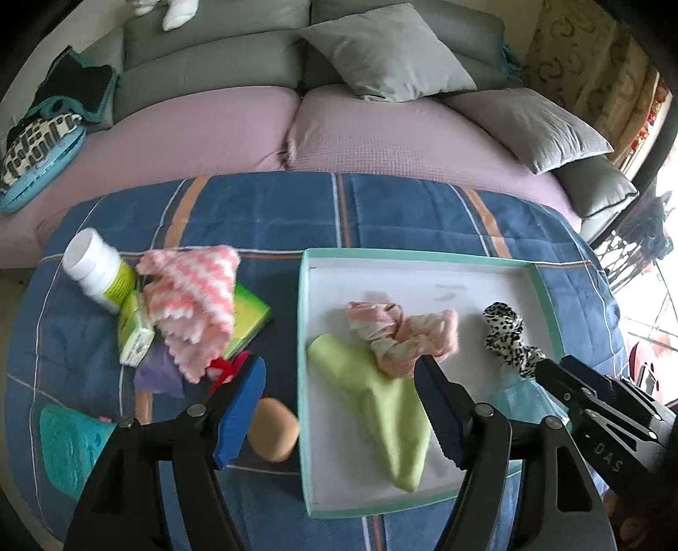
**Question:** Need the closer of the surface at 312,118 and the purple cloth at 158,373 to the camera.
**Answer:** the purple cloth at 158,373

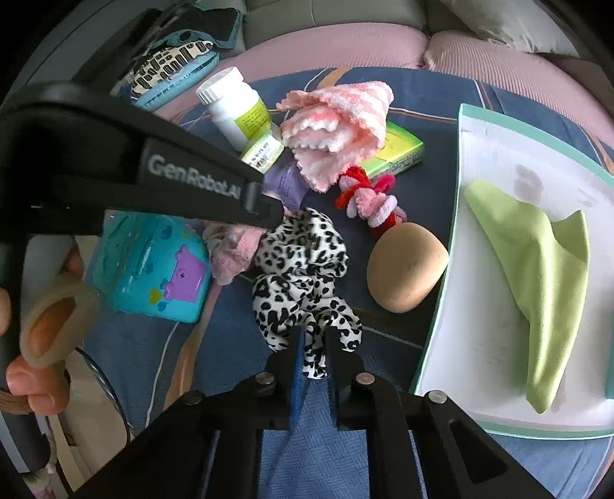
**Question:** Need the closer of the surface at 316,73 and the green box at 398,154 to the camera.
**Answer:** the green box at 398,154

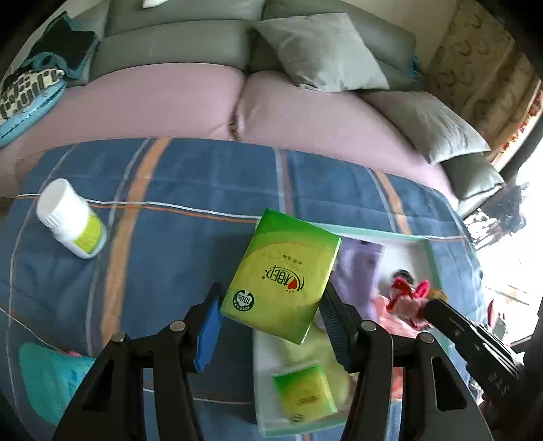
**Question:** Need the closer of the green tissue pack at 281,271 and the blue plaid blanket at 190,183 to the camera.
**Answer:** the green tissue pack

